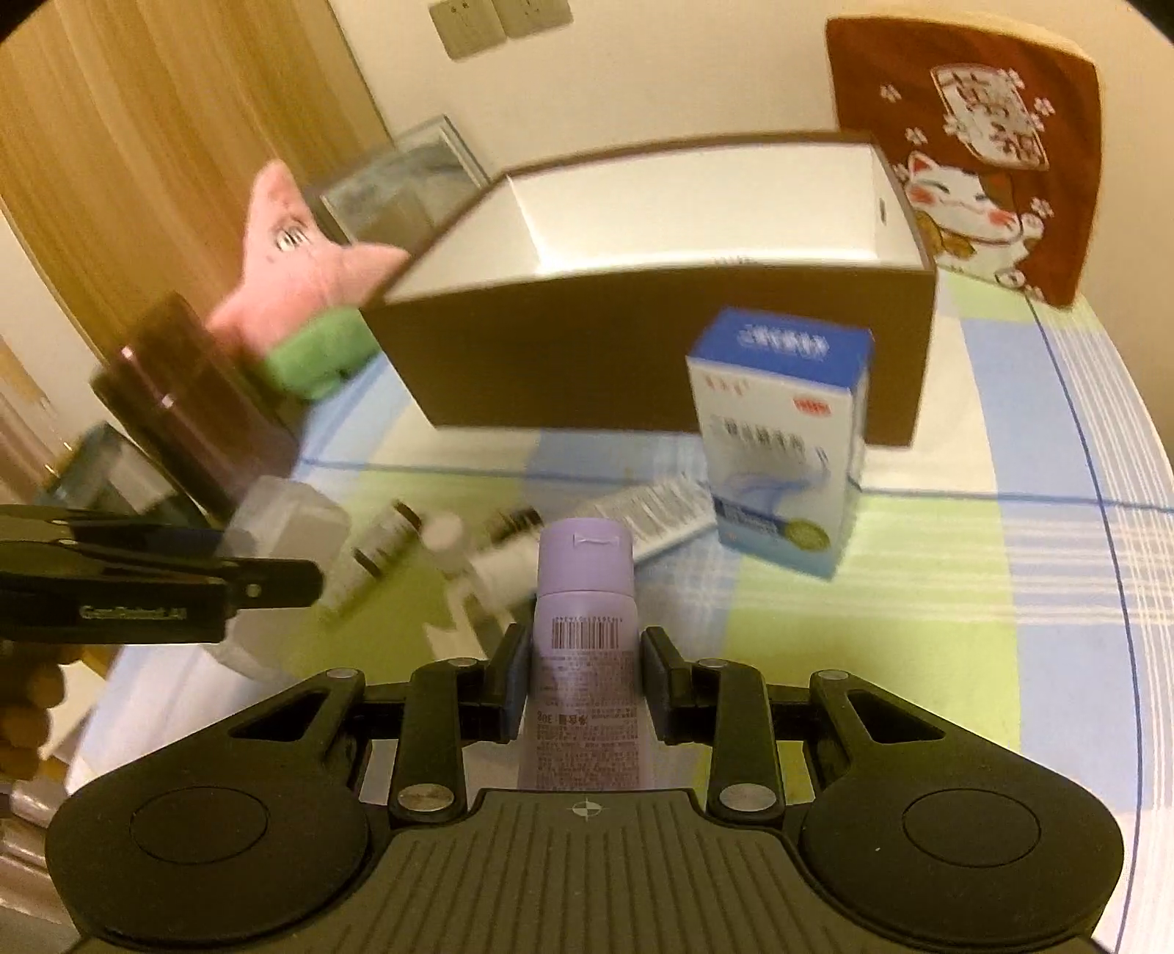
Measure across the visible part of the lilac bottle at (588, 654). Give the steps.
Real size: about 2.5 cm
Endpoints: (532, 654), (638, 654)
Size in the image = 638 - 532 = 106 px
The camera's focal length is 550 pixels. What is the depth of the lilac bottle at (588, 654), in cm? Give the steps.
Depth = focal length * real size / size in the image = 550 * 2.5 / 106 = 13.0 cm
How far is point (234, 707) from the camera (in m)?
0.296
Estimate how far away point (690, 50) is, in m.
0.438
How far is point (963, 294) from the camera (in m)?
0.344
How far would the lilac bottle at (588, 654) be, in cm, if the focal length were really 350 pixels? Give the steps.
Depth = focal length * real size / size in the image = 350 * 2.5 / 106 = 8.3 cm
